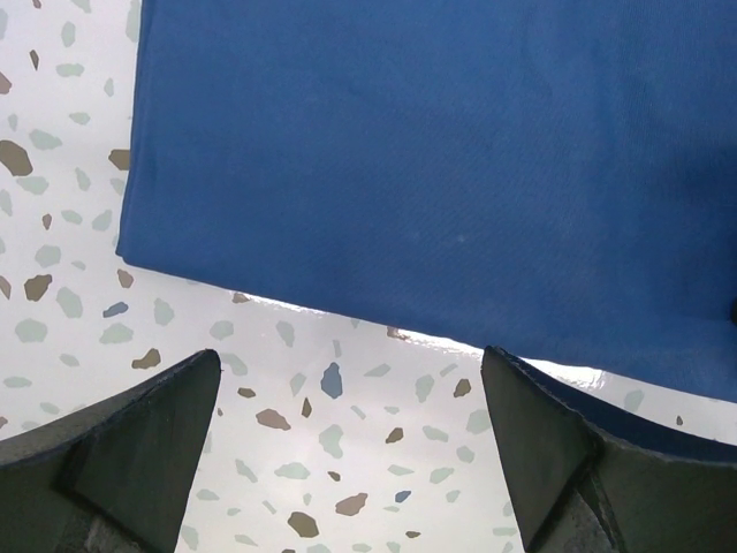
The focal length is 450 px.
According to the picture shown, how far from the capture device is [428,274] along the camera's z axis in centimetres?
23.2

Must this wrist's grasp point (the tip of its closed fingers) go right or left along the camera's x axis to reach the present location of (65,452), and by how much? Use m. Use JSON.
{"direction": "left", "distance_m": 0.042}

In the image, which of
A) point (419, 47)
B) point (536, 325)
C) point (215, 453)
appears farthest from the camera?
point (215, 453)

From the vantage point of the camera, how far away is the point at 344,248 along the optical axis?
0.761 ft

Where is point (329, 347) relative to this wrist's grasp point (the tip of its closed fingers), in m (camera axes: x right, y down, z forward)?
(-0.018, 0.013, 0.103)

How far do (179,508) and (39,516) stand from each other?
0.054 meters

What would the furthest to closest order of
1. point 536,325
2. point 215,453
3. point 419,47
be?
point 215,453
point 536,325
point 419,47

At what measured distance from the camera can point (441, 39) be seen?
0.211m

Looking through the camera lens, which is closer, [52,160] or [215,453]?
[52,160]

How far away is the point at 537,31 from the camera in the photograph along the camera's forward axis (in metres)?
0.208

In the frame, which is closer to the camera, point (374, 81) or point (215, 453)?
point (374, 81)

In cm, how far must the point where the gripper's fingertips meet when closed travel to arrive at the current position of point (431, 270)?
9.6

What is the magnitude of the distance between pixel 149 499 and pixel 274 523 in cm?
20.5

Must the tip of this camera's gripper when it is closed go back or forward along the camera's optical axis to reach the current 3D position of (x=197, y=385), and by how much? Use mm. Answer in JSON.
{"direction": "back", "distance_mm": 21}

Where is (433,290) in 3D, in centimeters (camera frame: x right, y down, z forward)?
(3.0, 0.6, 23.4)

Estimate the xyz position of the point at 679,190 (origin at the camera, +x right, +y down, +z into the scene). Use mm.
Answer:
(150, -44, 219)

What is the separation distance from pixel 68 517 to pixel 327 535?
9.27 inches

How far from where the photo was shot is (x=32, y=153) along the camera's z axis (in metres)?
0.236

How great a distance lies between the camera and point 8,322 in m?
0.257

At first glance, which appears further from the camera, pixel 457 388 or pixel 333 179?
pixel 457 388

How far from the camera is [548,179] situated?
0.220m

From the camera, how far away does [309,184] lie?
0.227 m

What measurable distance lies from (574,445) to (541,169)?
6.55 inches

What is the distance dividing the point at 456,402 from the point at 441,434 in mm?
22

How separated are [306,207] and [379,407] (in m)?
0.119

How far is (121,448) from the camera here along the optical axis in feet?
0.290

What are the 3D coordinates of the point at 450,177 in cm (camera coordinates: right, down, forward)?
(3.7, -5.1, 22.2)
